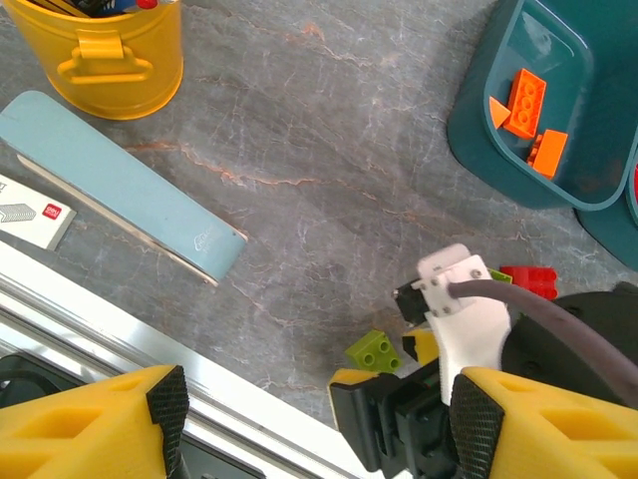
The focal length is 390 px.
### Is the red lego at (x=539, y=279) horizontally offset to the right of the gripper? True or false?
true

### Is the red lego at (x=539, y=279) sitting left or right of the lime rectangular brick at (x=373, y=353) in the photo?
right

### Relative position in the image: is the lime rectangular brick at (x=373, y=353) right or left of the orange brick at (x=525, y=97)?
left

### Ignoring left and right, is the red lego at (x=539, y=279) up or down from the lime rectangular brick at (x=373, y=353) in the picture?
up

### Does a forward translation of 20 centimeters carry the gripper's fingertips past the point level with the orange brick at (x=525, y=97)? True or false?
false

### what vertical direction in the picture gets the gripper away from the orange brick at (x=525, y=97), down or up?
down

